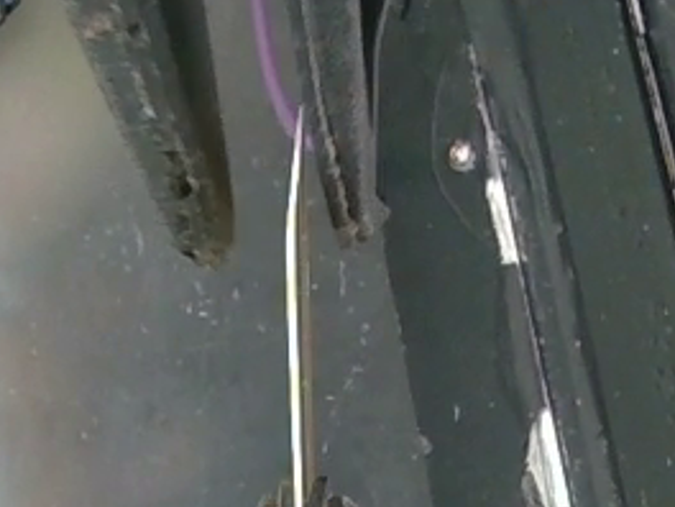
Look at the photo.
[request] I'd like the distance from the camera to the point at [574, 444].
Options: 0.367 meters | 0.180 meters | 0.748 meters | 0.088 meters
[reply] 0.367 meters
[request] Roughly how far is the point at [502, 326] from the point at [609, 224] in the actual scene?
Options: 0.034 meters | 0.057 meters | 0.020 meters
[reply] 0.057 meters
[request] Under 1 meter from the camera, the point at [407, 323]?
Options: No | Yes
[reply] Yes
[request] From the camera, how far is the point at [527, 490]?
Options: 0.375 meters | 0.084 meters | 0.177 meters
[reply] 0.375 meters
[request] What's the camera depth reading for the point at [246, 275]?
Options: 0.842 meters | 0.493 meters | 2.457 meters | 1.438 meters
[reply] 0.493 meters
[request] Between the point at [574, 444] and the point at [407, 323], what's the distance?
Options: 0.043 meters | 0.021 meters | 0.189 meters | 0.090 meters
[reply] 0.090 meters
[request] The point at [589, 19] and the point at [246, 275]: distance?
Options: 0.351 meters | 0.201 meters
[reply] 0.201 meters
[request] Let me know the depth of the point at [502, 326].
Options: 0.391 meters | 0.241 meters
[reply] 0.391 meters
